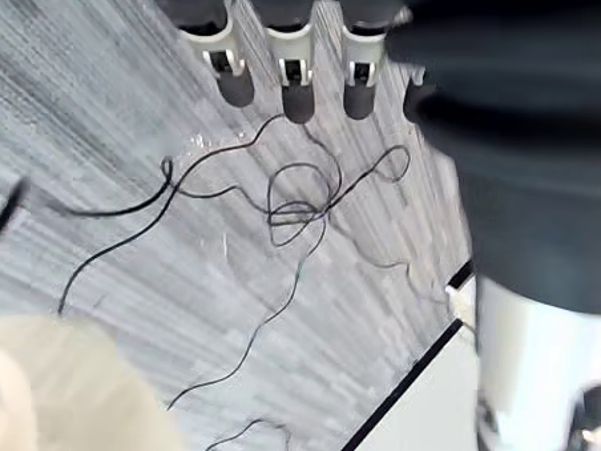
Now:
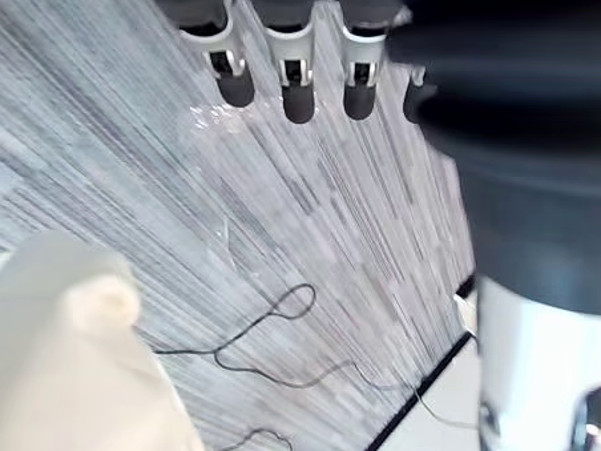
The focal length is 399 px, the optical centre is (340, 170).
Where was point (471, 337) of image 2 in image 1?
[463, 326]
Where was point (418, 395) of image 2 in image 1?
[410, 379]
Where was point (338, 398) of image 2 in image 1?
[333, 386]
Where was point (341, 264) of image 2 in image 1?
[336, 266]
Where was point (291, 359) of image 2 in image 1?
[289, 356]
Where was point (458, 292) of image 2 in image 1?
[450, 283]
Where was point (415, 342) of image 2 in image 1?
[408, 332]
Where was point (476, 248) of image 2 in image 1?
on the gripper
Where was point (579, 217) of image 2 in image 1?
on the gripper
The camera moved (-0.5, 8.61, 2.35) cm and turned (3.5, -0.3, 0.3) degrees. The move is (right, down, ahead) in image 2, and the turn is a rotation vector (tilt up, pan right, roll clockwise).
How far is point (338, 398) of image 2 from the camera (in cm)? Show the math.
In image 1: (333, 386)
Lens distortion: small
With the camera's turn undone = (333, 386) rotated by (-3.5, 0.3, -0.3) degrees = (336, 419)
Shift in y = 419 − 398 = 21 px
Pixels from centre = 419 − 170 = 249 px
Depth = (focal length × move down − pixels from centre × move ahead) / shift = (399 × 8.61 − 249 × 2.35) / 21 = (3435.39 − 585.15) / 21 = 2850.24 / 21 = 135.7 cm
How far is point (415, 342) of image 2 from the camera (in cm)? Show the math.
In image 1: (408, 332)
Lens distortion: small
With the camera's turn undone = (408, 332) rotated by (-3.5, 0.3, -0.3) degrees = (413, 361)
Shift in y = 361 − 342 = 19 px
Pixels from centre = 361 − 170 = 191 px
Depth = (focal length × move down − pixels from centre × move ahead) / shift = (399 × 8.61 − 191 × 2.35) / 19 = (3435.39 − 448.85) / 19 = 2986.54 / 19 = 157.2 cm
